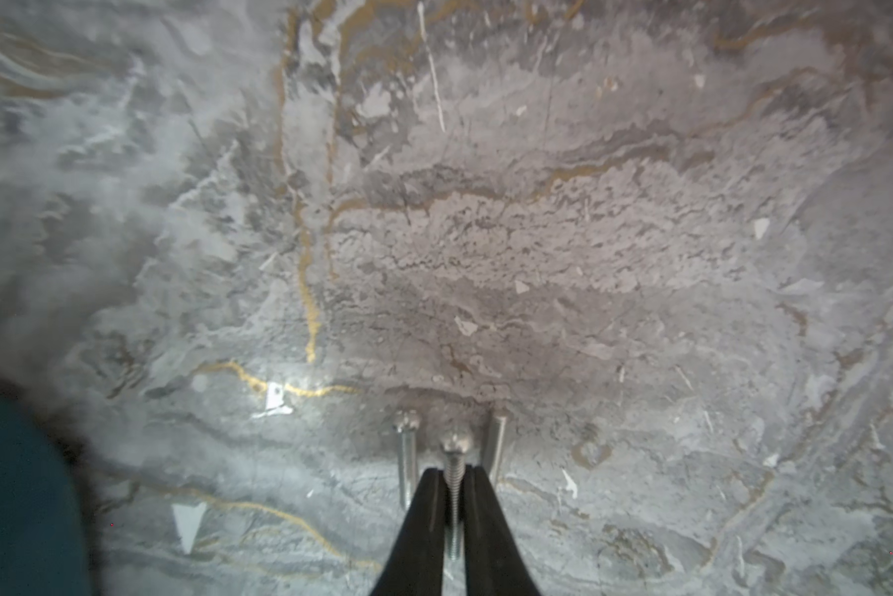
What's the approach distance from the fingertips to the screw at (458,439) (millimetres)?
13 millimetres along the approach axis.
